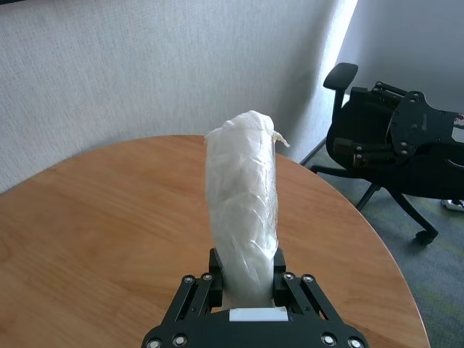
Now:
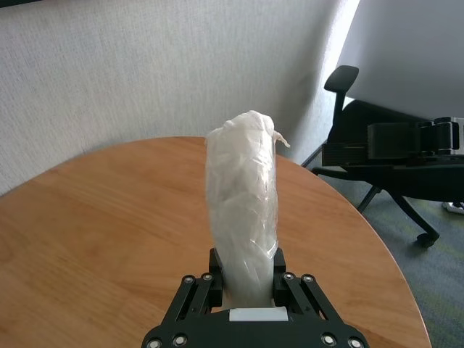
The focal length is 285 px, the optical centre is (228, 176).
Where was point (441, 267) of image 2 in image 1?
[440, 265]
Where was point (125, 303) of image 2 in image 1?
[124, 302]
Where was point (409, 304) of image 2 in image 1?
[408, 303]
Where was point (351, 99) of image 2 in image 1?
[351, 97]
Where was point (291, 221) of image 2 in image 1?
[289, 220]
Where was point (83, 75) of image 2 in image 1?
[80, 73]
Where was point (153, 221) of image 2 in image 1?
[152, 220]
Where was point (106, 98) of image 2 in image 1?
[104, 96]
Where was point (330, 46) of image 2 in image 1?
[329, 44]
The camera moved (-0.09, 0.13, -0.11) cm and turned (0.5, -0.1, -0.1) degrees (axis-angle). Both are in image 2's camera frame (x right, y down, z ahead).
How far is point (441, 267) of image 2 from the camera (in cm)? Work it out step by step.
Same point in image 1: (440, 265)
Lens distortion: small
Corrected for the turn = (440, 265) rotated by (-0.5, 0.1, 0.1) degrees = (441, 268)
Disparity in y = 268 − 267 = 1 px, too small to triangulate
Depth by eye ≈ 121.1 cm
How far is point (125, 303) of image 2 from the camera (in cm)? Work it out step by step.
Same point in image 1: (124, 302)
Lens distortion: small
Corrected for the turn = (124, 302) rotated by (-0.5, 0.1, 0.1) degrees = (124, 305)
Disparity in y = 305 − 303 = 2 px, too small to triangulate
Depth by eye ≈ 31.7 cm
